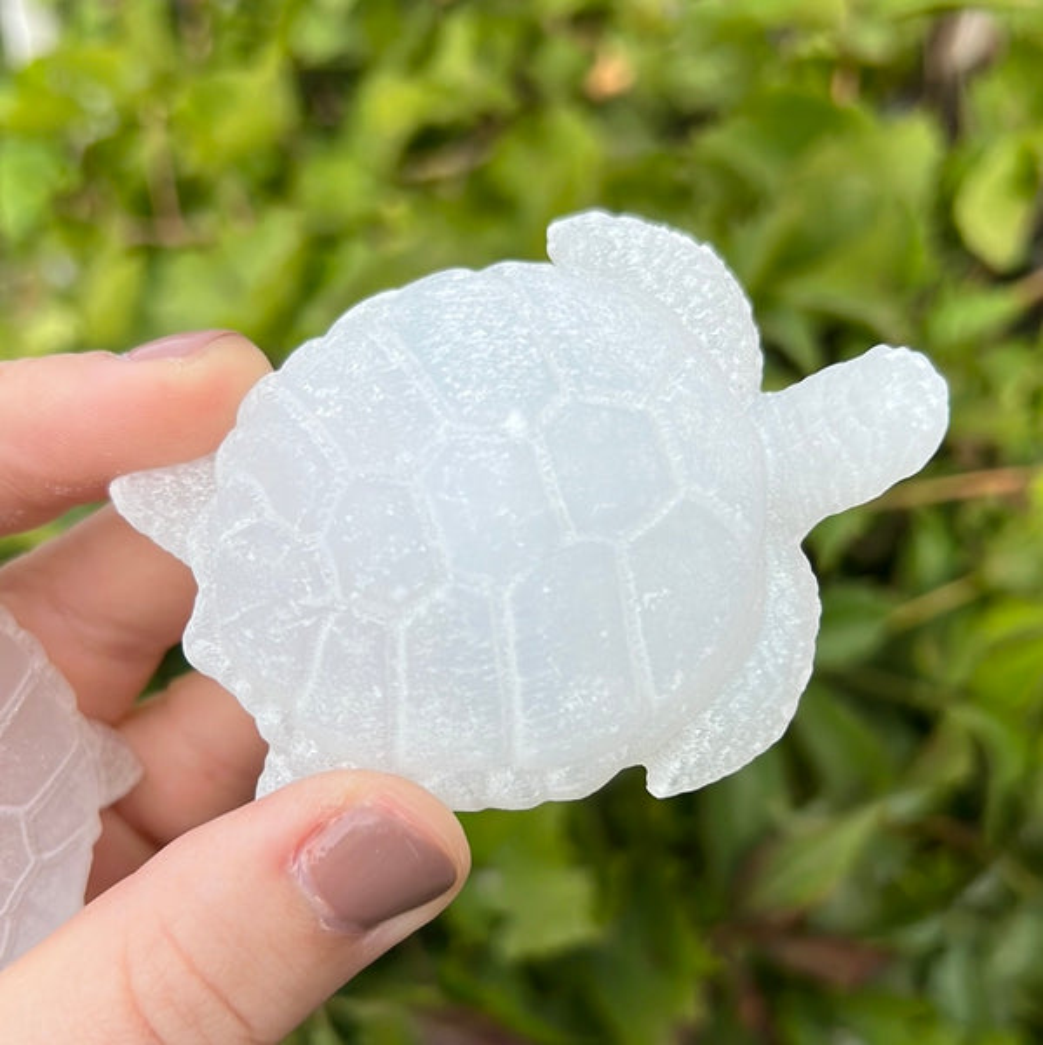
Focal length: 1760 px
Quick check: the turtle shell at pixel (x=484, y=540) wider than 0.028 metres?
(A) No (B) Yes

B

